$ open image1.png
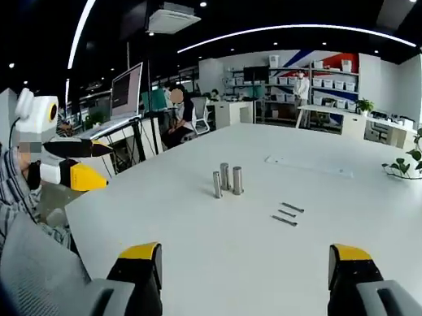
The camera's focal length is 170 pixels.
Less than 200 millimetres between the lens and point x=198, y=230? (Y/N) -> N.
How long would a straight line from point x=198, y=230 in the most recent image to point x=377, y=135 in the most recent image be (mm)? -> Approximately 4497 millimetres.
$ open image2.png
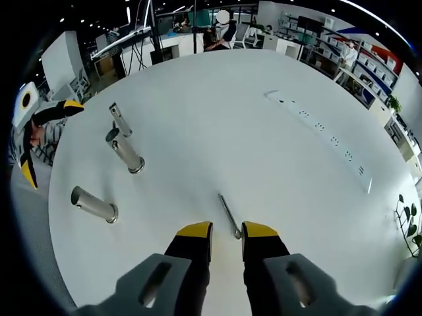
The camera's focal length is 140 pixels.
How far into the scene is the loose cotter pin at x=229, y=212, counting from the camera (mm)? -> Approximately 138 millimetres.
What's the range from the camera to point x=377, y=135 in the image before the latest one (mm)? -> Approximately 2576 millimetres.
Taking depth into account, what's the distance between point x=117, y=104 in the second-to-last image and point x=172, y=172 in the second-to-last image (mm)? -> Approximately 572 millimetres.
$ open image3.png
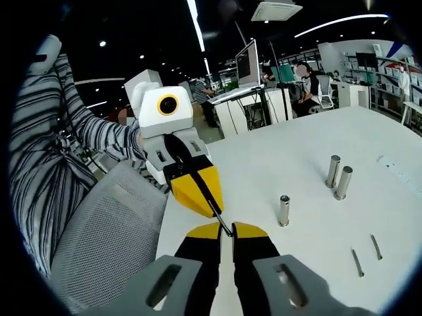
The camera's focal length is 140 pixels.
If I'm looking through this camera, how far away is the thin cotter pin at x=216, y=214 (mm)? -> Approximately 113 millimetres.
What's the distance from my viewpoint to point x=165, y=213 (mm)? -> Approximately 297 millimetres.
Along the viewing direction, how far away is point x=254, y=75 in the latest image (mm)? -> Approximately 580 millimetres.
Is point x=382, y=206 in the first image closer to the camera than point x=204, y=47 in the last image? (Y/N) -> Y.
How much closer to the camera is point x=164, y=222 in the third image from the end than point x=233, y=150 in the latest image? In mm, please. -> 123 millimetres.
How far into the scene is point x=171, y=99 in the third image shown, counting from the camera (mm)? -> Approximately 152 millimetres.
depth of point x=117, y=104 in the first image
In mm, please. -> Approximately 834 millimetres.
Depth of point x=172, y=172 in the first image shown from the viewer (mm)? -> Approximately 618 millimetres.
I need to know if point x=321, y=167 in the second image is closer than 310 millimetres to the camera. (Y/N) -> Y.
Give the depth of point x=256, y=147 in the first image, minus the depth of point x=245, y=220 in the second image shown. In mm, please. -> 657 millimetres.
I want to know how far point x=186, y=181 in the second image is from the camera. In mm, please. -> Approximately 158 millimetres.
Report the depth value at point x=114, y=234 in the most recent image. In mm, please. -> Approximately 179 millimetres.
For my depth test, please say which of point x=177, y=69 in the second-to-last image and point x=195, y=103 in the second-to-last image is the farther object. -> Point x=177, y=69 in the second-to-last image.
